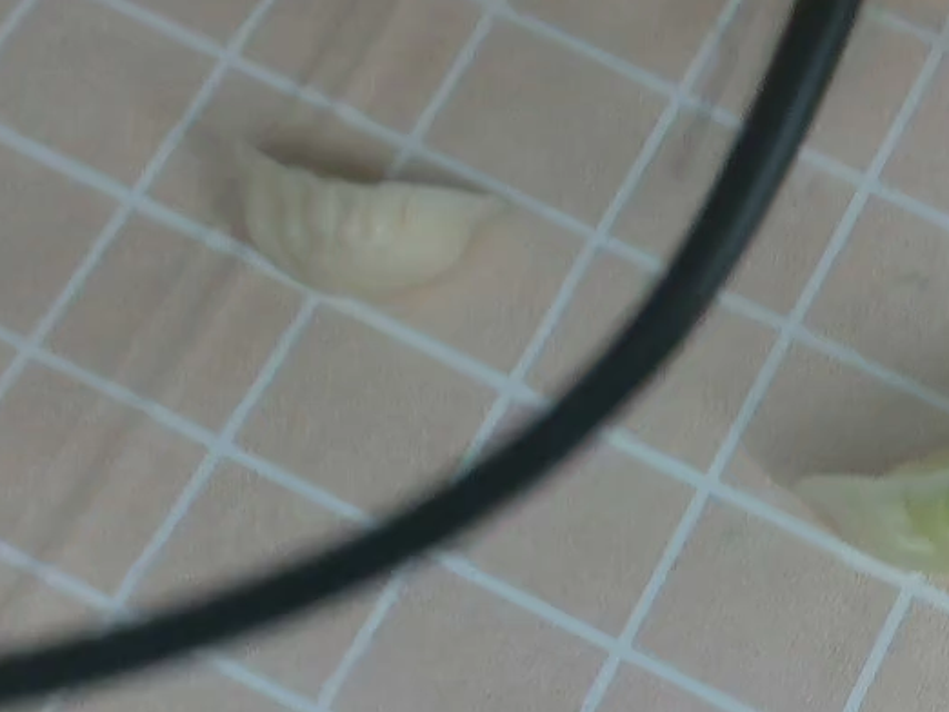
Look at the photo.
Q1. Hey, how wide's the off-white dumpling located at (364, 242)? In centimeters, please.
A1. 2.7 cm

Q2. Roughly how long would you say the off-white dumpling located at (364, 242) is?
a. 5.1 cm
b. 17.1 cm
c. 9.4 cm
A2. a

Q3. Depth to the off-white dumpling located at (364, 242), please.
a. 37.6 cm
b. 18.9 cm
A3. a

